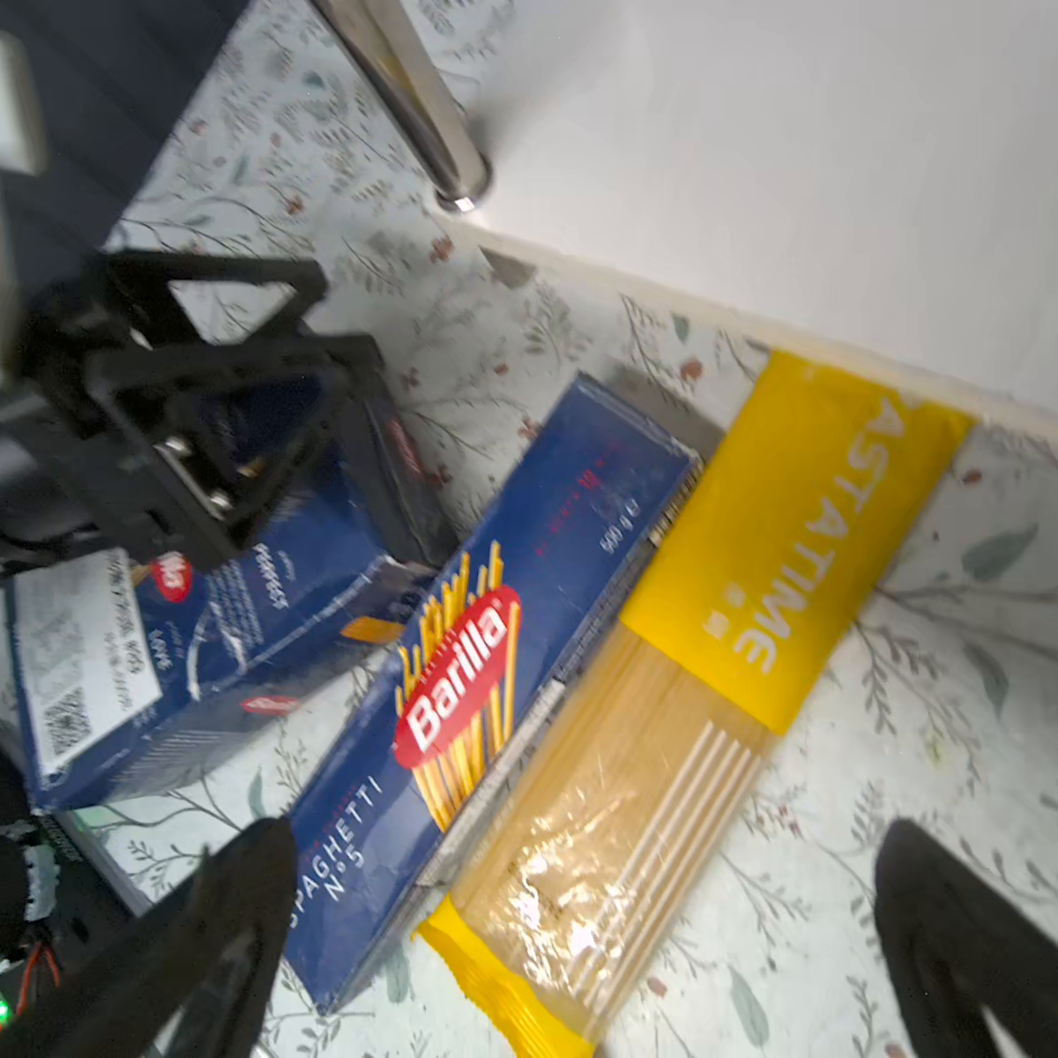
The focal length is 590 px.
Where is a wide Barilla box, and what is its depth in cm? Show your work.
Position in the image: (400, 799)
Edges: (293, 969), (642, 414)
Size in the image = sqrt((642 - 293)^2 + (969 - 414)^2) = 656 px
Real size ≈ 26.4 cm
Depth = focal length * real size / size in the image = 590 * 26.4 / 656 = 23.7 cm
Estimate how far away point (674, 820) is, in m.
0.226
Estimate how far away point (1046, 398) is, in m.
0.187
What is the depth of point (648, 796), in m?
0.229
